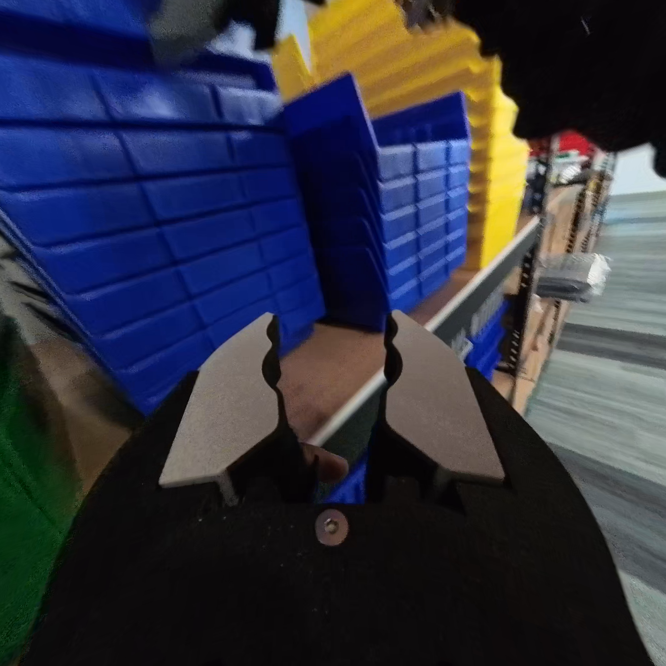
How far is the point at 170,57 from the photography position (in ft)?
0.54

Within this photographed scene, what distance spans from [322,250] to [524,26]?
8.29 inches

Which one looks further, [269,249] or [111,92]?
[269,249]

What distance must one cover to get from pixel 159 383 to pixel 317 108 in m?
0.25

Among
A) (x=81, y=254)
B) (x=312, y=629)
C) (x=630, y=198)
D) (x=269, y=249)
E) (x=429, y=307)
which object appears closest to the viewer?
(x=312, y=629)

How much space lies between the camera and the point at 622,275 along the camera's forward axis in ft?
9.30

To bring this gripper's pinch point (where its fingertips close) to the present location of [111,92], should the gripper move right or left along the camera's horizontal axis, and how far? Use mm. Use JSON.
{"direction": "left", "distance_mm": 123}

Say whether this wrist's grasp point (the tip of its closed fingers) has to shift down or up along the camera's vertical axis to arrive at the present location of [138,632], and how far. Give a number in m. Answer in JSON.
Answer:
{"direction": "down", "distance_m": 0.051}

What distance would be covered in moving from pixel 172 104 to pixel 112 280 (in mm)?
120

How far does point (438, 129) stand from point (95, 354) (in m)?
0.43

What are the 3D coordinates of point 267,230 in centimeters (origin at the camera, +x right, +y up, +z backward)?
(-5.8, 9.2, -25.1)

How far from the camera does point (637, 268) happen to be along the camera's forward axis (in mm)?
2945

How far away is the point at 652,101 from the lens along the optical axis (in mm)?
150

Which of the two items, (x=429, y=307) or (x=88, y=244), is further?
(x=429, y=307)

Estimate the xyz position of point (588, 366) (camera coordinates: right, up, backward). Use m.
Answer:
(1.672, -0.219, -1.828)

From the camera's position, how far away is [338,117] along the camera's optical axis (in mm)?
230

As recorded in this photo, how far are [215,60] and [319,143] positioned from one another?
9.1 centimetres

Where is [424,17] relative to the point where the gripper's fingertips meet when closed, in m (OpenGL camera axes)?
(0.057, 0.189, -0.031)

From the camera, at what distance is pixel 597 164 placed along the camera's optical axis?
2.14 m

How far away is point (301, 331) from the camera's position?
1.062 ft

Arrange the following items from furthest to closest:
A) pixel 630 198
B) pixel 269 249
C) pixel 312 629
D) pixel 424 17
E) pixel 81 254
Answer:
1. pixel 630 198
2. pixel 269 249
3. pixel 424 17
4. pixel 81 254
5. pixel 312 629

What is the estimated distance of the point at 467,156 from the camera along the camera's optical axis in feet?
1.14

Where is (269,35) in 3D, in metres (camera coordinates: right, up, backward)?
(-0.036, 0.165, -0.155)

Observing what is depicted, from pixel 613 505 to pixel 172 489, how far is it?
5.653 ft

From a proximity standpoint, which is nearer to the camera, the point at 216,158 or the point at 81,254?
the point at 81,254

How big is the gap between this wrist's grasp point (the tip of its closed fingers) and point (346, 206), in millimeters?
165

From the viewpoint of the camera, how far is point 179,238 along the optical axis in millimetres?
192
